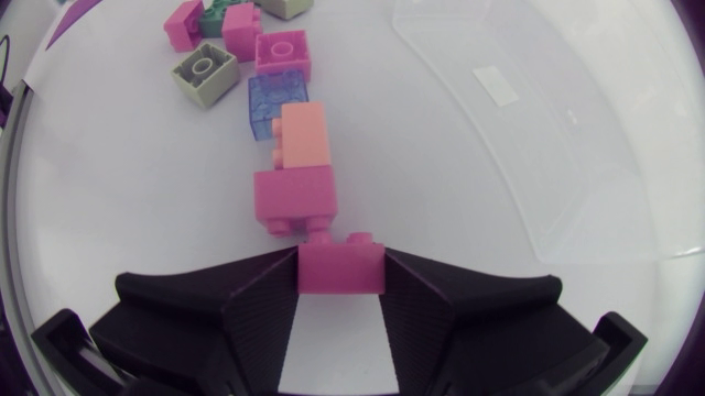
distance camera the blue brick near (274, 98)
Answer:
12 cm
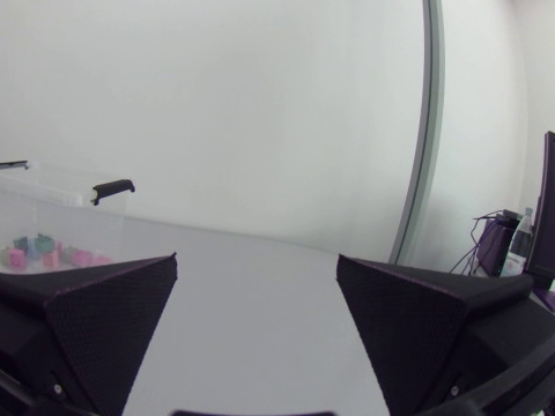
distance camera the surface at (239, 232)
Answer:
82 cm
